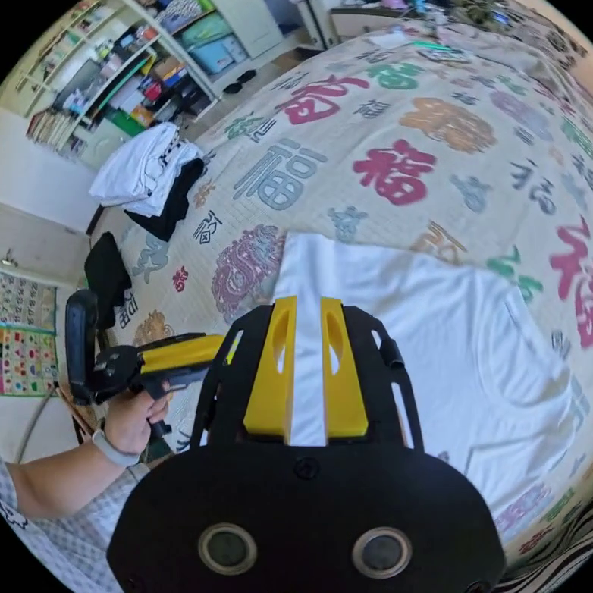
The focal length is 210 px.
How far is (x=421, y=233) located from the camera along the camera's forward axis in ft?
0.759

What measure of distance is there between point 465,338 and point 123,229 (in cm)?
81.0

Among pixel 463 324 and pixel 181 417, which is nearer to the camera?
pixel 463 324

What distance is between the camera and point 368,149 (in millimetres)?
277

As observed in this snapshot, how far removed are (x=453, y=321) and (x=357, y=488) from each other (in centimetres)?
23.3

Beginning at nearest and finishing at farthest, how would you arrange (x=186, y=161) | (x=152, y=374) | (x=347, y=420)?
(x=347, y=420) → (x=152, y=374) → (x=186, y=161)

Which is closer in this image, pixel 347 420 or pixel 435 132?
pixel 347 420

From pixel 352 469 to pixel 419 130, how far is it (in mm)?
423

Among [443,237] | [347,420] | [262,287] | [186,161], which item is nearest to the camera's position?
[347,420]

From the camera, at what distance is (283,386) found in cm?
7.0

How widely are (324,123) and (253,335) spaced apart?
403 millimetres

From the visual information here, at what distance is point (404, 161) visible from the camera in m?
0.253

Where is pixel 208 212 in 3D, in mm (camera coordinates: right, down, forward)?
(-165, -155, 363)

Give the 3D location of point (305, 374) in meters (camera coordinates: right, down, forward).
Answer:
(0.011, 0.097, 0.254)

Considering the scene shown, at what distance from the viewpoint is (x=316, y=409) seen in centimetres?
24.1

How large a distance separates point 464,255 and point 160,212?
524 mm

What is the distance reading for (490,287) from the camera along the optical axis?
0.189 m

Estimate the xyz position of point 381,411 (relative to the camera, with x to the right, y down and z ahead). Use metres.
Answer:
(0.027, 0.037, 0.059)

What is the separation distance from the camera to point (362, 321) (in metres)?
0.097

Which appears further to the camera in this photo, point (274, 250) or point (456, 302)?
point (274, 250)

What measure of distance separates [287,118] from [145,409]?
52.2 centimetres

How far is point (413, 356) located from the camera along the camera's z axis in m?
0.212

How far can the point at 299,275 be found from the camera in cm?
28.0
